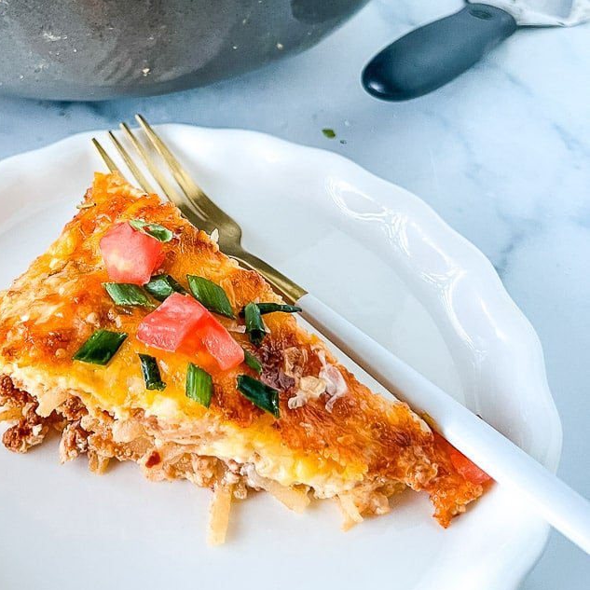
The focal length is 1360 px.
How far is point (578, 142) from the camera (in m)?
0.49
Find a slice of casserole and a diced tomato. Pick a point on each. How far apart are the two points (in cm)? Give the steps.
Slice of casserole: pixel (192, 371), depth ≈ 35.6 cm
Diced tomato: pixel (171, 321), depth ≈ 36.3 cm
Gap across the image ≈ 1.4 cm
Depth gap = 36.3 - 35.6 = 0.7 cm
Straight-line distance = sqrt(gap across the image^2 + depth gap^2) = sqrt(1.4^2 + 0.7^2) = 1.6 cm
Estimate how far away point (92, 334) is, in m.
0.37
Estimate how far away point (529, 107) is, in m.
0.51
